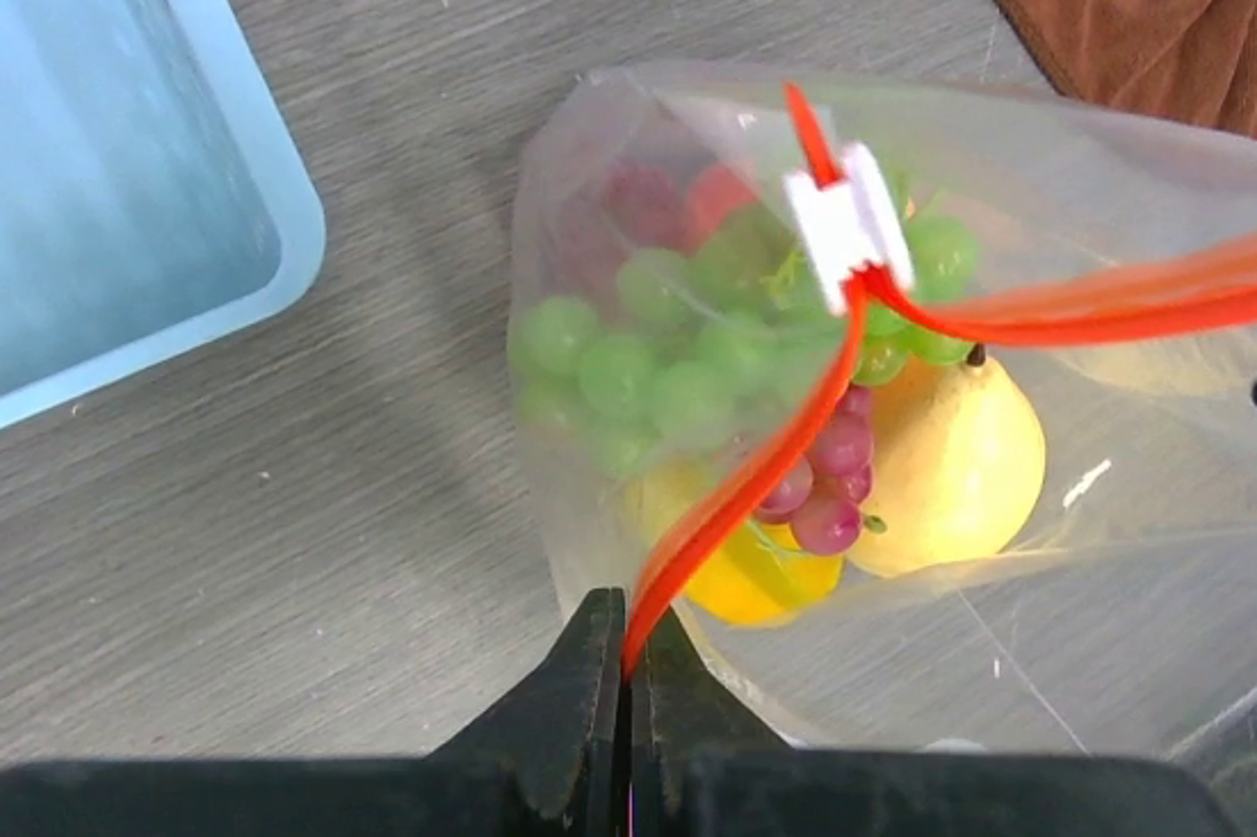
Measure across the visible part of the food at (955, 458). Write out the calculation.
True size ≈ 6.1 cm
Endpoints: (937, 562), (971, 367)
Size in pixels = √((971 - 937)² + (562 - 367)²) = 198 px
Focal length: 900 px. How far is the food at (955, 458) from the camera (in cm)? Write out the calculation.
Distance = focal length · true size / size in pixels = 900 · 6.1 / 198 = 27.7 cm
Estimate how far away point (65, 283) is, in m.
0.25
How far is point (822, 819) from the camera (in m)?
0.03
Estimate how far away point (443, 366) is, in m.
0.29
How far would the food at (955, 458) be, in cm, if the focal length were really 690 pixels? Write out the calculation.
Distance = focal length · true size / size in pixels = 690 · 6.1 / 198 = 21.3 cm
